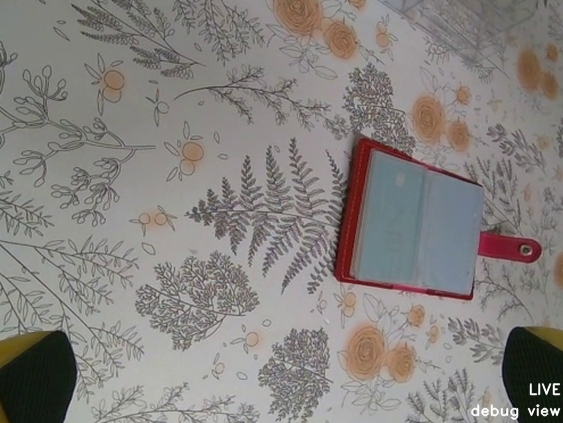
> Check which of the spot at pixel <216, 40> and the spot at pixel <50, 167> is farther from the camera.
The spot at pixel <216, 40>, I'd say.
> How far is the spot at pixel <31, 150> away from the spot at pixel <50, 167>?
Close to 12 mm.
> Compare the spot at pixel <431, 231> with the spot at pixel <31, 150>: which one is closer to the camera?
The spot at pixel <31, 150>, I think.
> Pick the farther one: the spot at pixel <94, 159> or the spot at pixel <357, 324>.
The spot at pixel <357, 324> is farther.
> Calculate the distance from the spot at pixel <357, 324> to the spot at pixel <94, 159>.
About 212 mm.
